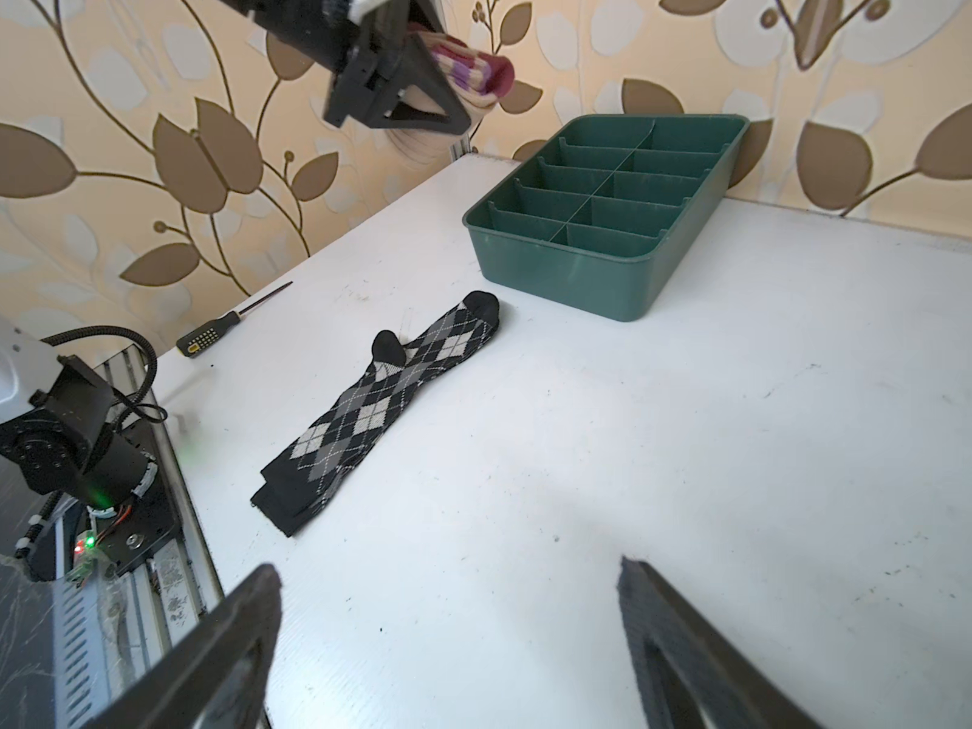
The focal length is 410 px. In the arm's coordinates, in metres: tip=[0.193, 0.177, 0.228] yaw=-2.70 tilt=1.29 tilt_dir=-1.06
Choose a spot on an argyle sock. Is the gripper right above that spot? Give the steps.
Argyle sock: at (305, 474)
Going straight down, the gripper lands at: (532, 724)
Offset right in the image ~ -0.192 m
Offset up in the image ~ 0.179 m
Image right, in the arm's axes = (cos(yaw), sin(yaw)) = (cos(-2.70), sin(-2.70)) = (-0.904, -0.427)
Image up, in the arm's axes = (-sin(yaw), cos(yaw)) = (0.427, -0.904)
Move = offset right * image right + offset up * image up = -0.192 * (-0.904, -0.427) + 0.179 * (0.427, -0.904) = (0.250, -0.080) m
Goal = tip + move = (0.193, 0.177) + (0.250, -0.080) = (0.443, 0.097) m
Distance to move = sqrt(0.250**2 + (-0.080)**2) = 0.262 m
Lined up (within 0.02 m)? 0.262 >= 0.02, so no
